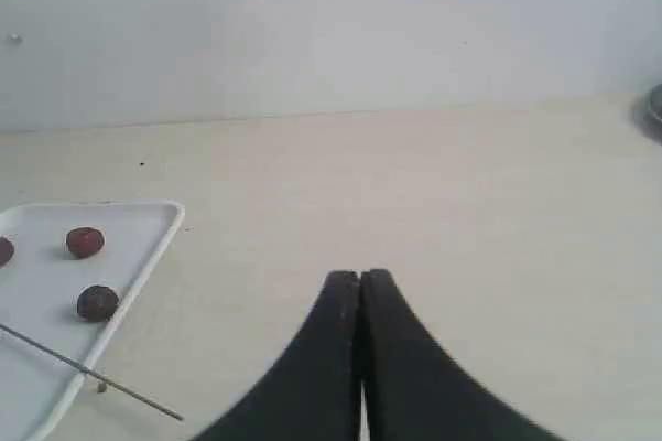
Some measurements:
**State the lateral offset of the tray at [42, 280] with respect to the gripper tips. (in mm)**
left 244 mm

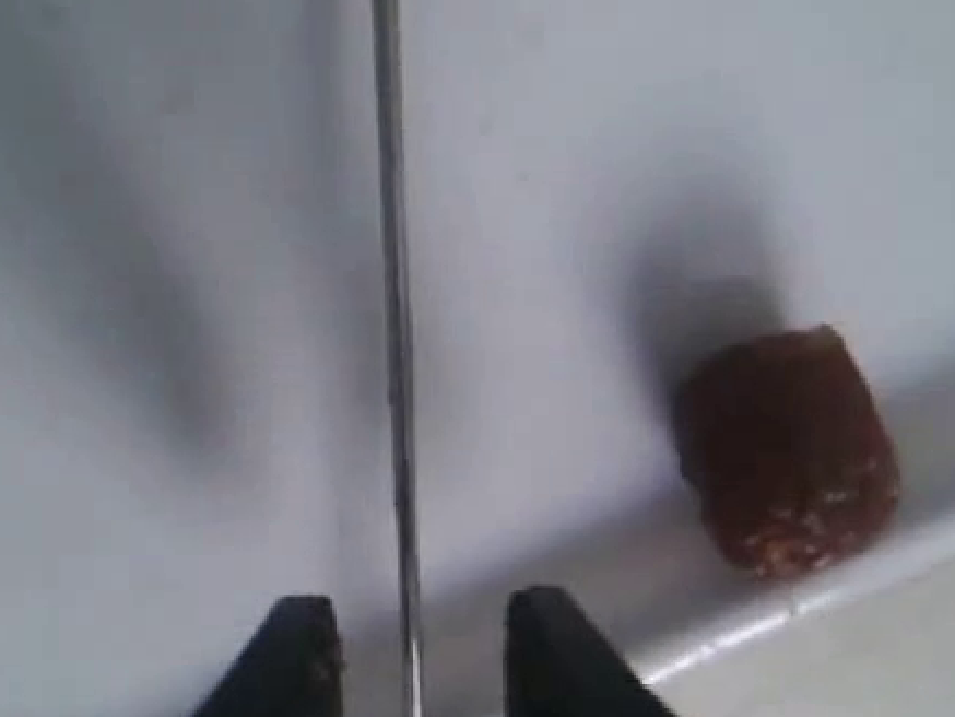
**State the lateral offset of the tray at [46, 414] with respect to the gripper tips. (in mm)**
left 43 mm

